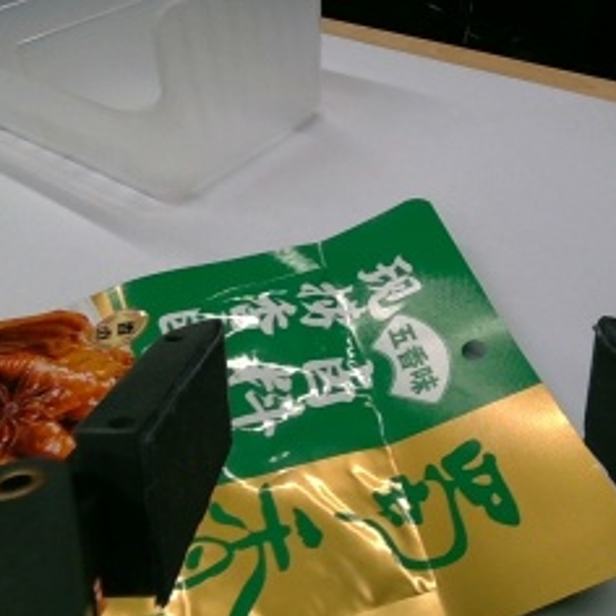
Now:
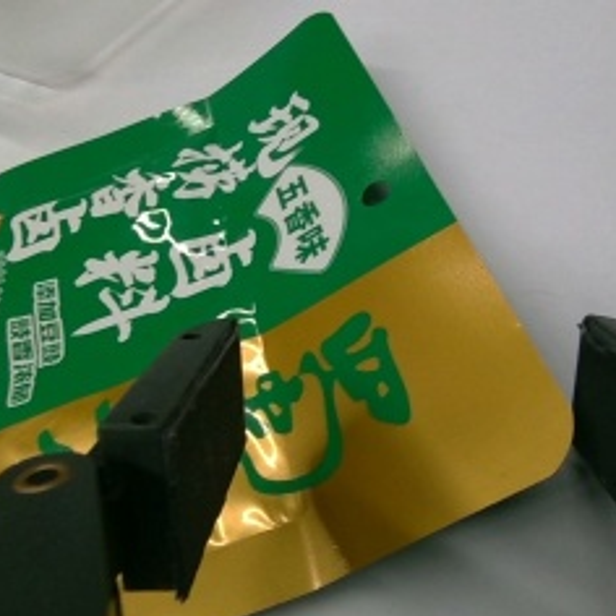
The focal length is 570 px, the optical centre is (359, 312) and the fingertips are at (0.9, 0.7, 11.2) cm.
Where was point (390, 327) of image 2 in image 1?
[497, 454]
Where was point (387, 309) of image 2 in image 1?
[493, 440]
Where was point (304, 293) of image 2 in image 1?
[421, 418]
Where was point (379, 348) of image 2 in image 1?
[490, 468]
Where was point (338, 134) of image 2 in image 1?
[437, 297]
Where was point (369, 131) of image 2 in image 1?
[464, 300]
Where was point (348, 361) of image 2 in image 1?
[465, 475]
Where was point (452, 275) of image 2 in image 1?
[542, 422]
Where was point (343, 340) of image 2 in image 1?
[459, 458]
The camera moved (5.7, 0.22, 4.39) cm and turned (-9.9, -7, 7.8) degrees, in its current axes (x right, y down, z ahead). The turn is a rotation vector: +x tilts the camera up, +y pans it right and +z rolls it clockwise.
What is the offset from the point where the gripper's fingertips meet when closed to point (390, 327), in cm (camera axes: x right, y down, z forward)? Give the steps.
Match in image 1: (497, 454)
Lens distortion: small
With the camera's turn undone = (497, 454) rotated by (9.9, 7, -7.8) degrees = (581, 332)
Disparity in x = 581 - 390 = 191 px
Pixels from centre = 581 - 359 = 222 px
Depth = (focal length * move right - pixels from centre * move ahead) / disparity = (570 * 5.7 - 222 * 4.39) / 191 = (3249 - 974.58) / 191 = 2274.42 / 191 = 11.9 cm
Right of the camera = (x - centre x) * depth / focal length = (390 - 359) * 11.9 / 570 = 0.6 cm
Down from the camera = (y - centre y) * depth / focal length = (327 - 312) * 11.9 / 570 = 0.3 cm
From the fingertips = (right, down, depth) - fingertips = (0.6, 0.3, 11.9) - (0.9, 0.7, 11.2) = (-0.3, -0.4, 0.7) cm
Would the fingertips close on that exact spot? maybe
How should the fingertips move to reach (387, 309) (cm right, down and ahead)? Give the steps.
Match in image 1: (493, 440)
Lens distortion: small
With the camera's turn undone = (493, 440) rotated by (9.9, 7, -7.8) degrees = (575, 318)
Disparity in x = 575 - 387 = 188 px
Pixels from centre = 575 - 359 = 216 px
Depth = (focal length * move right - pixels from centre * move ahead) / disparity = (570 * 5.7 - 216 * 4.39) / 188 = (3249 - 948.24) / 188 = 2300.76 / 188 = 12.2 cm
Right of the camera = (x - centre x) * depth / focal length = (387 - 359) * 12.2 / 570 = 0.6 cm
Down from the camera = (y - centre y) * depth / focal length = (309 - 312) * 12.2 / 570 = -0.1 cm
From the fingertips = (right, down, depth) - fingertips = (0.6, -0.1, 12.2) - (0.9, 0.7, 11.2) = (-0.3, -0.8, 1.0) cm
Would the fingertips close on that exact spot? maybe
